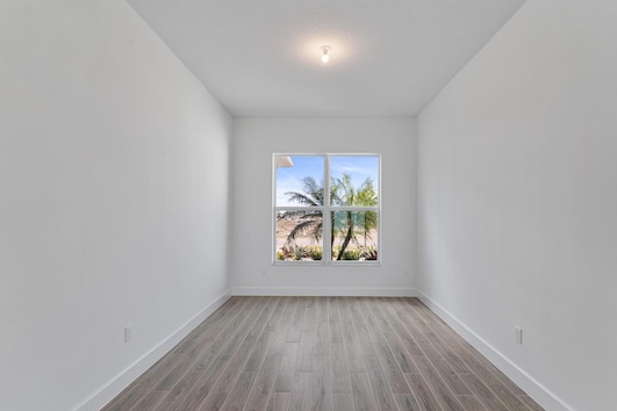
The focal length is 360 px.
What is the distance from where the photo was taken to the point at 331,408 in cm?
220

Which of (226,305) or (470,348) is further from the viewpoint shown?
(226,305)

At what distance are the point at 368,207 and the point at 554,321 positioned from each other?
3622 millimetres

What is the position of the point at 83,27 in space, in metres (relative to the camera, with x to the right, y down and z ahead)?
(-1.30, -1.03, 2.16)

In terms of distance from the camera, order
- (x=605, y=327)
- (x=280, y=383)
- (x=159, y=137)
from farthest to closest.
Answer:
(x=159, y=137) → (x=280, y=383) → (x=605, y=327)

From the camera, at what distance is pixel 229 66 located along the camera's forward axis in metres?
3.76

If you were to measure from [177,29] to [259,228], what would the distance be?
10.3ft

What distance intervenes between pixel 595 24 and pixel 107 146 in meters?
2.89

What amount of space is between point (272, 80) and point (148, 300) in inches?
103

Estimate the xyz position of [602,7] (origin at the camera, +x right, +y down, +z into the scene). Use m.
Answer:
(1.49, -1.00, 1.82)

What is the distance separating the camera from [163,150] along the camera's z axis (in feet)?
10.6

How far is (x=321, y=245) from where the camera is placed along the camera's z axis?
5698mm

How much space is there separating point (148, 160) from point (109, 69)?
0.75 metres

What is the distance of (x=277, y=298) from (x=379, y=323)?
69.9 inches

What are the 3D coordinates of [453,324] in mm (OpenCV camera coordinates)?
(1549, 1268, 3808)

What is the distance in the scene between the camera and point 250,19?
2.85 m

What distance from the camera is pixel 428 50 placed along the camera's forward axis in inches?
131

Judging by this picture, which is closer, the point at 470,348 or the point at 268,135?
the point at 470,348

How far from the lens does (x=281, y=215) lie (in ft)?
18.8

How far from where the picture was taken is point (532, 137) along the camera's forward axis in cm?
241

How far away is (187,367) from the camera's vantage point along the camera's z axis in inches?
113

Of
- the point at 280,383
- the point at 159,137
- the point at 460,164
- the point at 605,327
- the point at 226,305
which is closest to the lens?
the point at 605,327

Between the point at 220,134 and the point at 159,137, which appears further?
the point at 220,134
